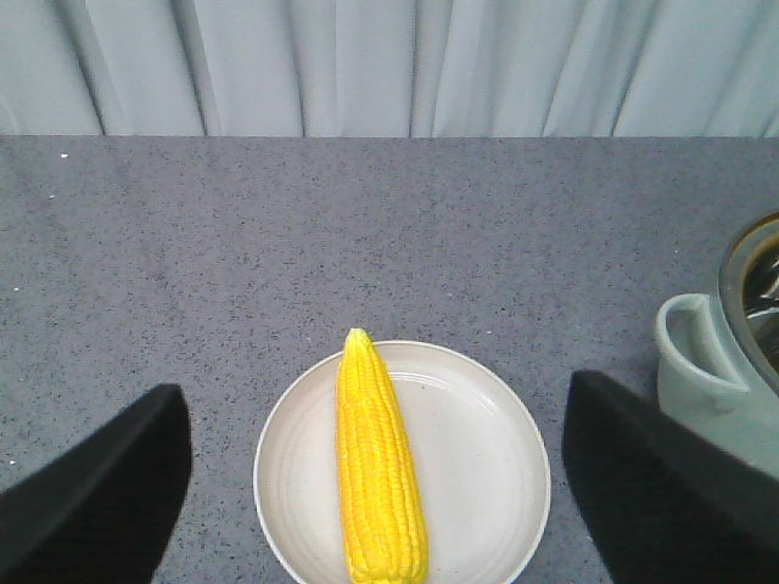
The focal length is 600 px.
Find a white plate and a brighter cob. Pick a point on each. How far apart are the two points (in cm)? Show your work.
White plate: at (477, 444), depth ≈ 43.4 cm
Brighter cob: at (382, 522), depth ≈ 35.6 cm
Offset across the image ≈ 7.2 cm
Depth offset = 43.4 - 35.6 = 7.8 cm
Distance = √(offset across the image² + depth offset²) = √(7.2² + 7.8²) = 10.6 cm
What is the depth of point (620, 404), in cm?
10.2
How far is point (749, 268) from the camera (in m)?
0.40
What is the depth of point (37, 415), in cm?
46.4
